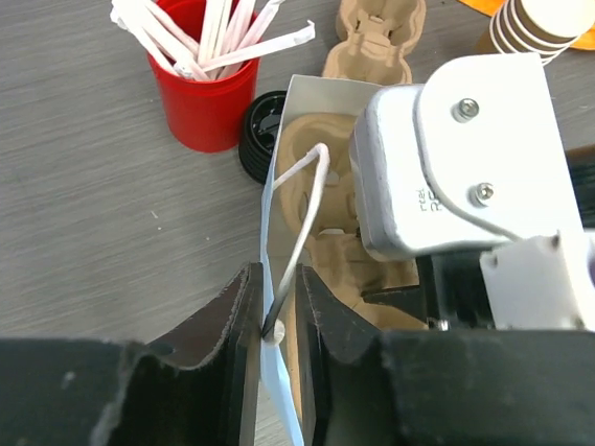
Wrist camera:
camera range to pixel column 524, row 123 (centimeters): 9.6
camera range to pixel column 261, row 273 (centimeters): 13.4
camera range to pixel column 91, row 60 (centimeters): 49.7
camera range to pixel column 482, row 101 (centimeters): 9.6
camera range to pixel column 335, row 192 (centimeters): 31.0
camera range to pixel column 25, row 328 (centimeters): 41.8
